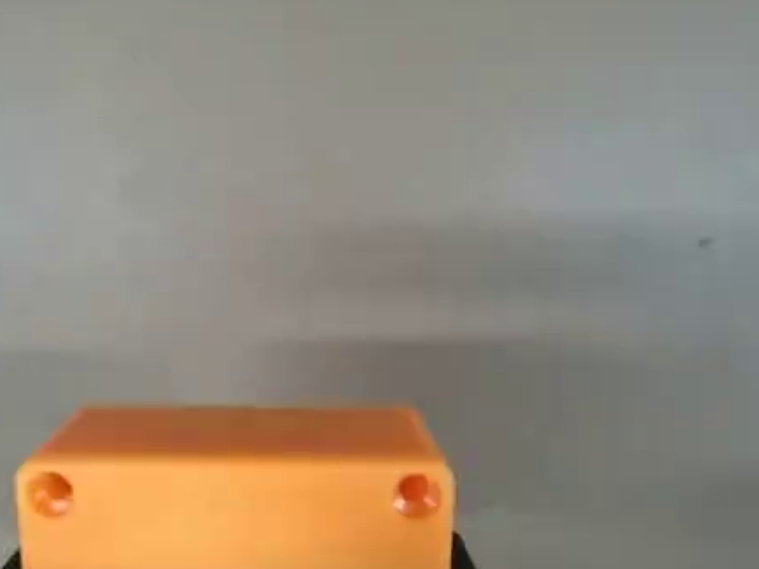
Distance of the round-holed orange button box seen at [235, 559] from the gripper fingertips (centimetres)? 4cm
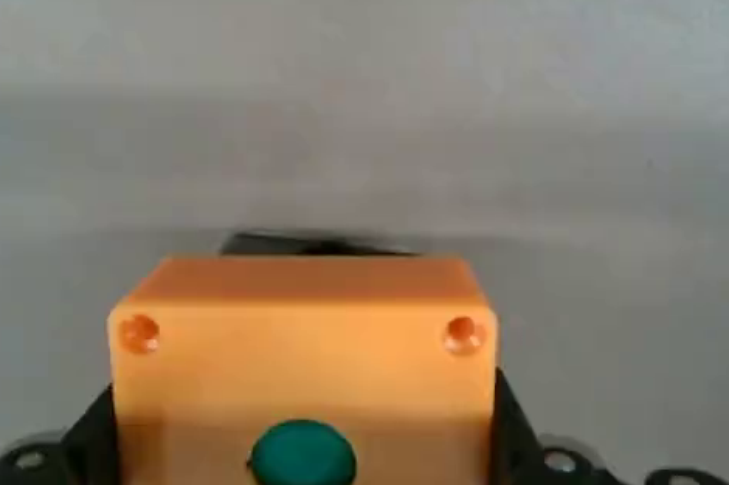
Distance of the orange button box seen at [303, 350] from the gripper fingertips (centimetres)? 4cm
